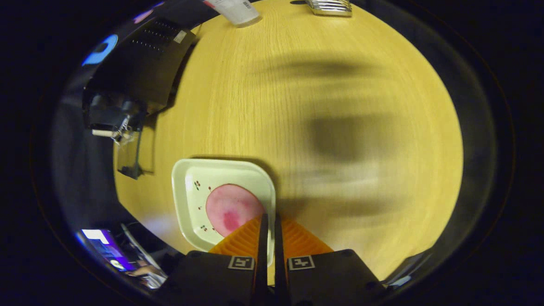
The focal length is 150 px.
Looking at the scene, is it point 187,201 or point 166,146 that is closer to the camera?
point 187,201

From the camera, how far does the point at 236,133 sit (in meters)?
0.162

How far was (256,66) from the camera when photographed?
0.153 meters

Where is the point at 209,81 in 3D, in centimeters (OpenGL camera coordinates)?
(-8.9, 11.8, -18.2)

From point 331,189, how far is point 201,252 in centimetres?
11.8

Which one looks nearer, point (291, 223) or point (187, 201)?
point (291, 223)

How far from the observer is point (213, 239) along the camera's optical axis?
0.164 meters

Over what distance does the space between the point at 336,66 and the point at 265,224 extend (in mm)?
185

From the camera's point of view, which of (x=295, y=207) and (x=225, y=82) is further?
(x=225, y=82)

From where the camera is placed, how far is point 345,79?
117 millimetres

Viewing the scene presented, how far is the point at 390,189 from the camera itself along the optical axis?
0.104m

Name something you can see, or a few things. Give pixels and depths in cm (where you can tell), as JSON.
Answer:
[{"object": "white labelled container", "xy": [232, 4]}, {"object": "black toaster oven", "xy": [146, 62]}, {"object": "lit screen", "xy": [104, 248]}, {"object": "wooden table", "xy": [323, 123], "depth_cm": 12.8}, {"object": "pale square plate", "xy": [193, 201], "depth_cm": 17.6}, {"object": "metal wire rack", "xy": [325, 0]}]

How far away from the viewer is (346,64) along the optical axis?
115mm

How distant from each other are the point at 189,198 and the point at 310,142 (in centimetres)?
17.3

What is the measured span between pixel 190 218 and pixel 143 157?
240 millimetres

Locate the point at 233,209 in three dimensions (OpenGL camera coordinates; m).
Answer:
(-0.040, -0.068, -0.146)

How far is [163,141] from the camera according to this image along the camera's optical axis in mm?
228

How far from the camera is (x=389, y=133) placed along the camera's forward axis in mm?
104
